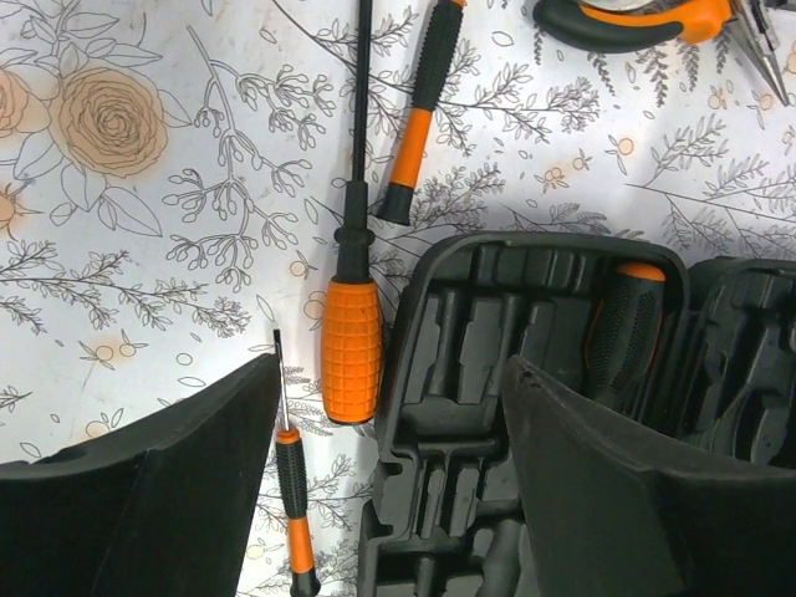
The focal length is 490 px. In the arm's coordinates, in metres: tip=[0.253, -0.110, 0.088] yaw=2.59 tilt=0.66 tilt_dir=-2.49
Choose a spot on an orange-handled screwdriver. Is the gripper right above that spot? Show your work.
Orange-handled screwdriver: pixel (351, 350)
Where the gripper would land: (355, 316)
Offset right in the picture ≈ -0.002 m
Offset up in the picture ≈ -0.014 m
Picture right, in the arm's axes = (cos(yaw), sin(yaw)) = (cos(2.59), sin(2.59)) = (-0.852, 0.524)
Picture up, in the arm's axes = (-sin(yaw), cos(yaw)) = (-0.524, -0.852)
Move = offset right * picture right + offset up * picture up = -0.002 * (-0.852, 0.524) + (-0.014) * (-0.524, -0.852) = (0.009, 0.011) m
Target = tip + move = (0.253, -0.110) + (0.009, 0.011) = (0.262, -0.099) m
Length of the move = sqrt(0.009^2 + 0.011^2) = 0.014 m
Lined up (within 0.02 m)? 0.014 < 0.02, so yes
